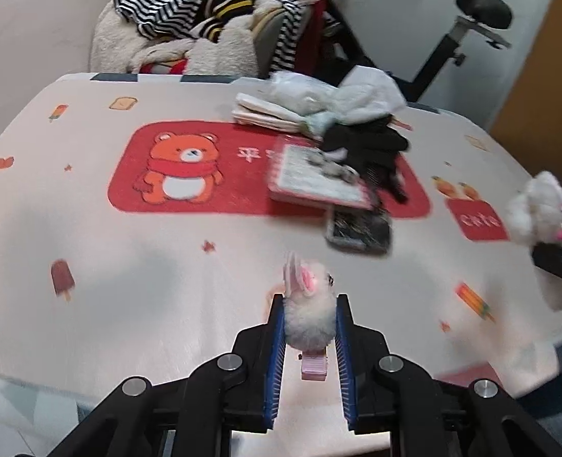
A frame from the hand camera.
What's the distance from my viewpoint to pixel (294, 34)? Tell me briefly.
Roughly 69.4 cm.

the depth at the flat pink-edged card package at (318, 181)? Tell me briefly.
31.5 cm from the camera.

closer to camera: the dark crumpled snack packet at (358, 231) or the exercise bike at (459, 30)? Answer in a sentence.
That would be the dark crumpled snack packet.

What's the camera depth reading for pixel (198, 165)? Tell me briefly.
Close to 34.8 cm.

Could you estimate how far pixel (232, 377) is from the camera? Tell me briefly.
Close to 7.2 cm.

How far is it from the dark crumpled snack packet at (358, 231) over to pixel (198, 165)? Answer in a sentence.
I get 19.2 cm.

